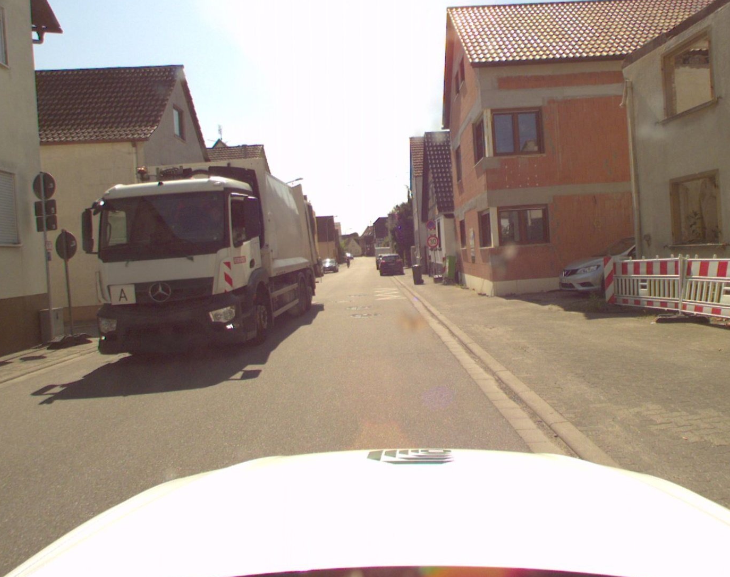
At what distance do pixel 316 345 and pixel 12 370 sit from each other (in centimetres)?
493

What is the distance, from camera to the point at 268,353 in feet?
28.4

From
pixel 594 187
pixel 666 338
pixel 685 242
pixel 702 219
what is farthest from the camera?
pixel 594 187

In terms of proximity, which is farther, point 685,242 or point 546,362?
point 685,242

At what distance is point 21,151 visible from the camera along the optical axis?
11.7m

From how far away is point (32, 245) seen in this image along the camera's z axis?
12.0m

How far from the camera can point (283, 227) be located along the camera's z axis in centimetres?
1217

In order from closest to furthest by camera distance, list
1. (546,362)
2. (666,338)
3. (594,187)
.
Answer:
(546,362), (666,338), (594,187)

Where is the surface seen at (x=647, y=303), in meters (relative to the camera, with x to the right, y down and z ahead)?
(5.56, 0.29, 9.71)

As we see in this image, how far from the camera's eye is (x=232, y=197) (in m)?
8.94

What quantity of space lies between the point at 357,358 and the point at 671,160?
7.52m

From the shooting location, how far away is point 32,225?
12.0 meters

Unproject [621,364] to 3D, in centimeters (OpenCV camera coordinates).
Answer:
(317, 91, 616)

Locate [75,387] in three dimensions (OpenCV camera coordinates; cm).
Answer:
(-386, 129, 739)

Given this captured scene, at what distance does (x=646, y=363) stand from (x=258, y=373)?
5036 millimetres

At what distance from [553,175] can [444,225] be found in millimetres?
9026

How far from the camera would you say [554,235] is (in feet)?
50.5

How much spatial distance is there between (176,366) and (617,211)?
1327cm

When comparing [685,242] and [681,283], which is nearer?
[681,283]

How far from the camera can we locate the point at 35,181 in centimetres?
1175

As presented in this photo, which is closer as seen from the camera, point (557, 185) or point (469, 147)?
point (557, 185)

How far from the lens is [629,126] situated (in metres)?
11.1

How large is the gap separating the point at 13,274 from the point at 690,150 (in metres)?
13.8
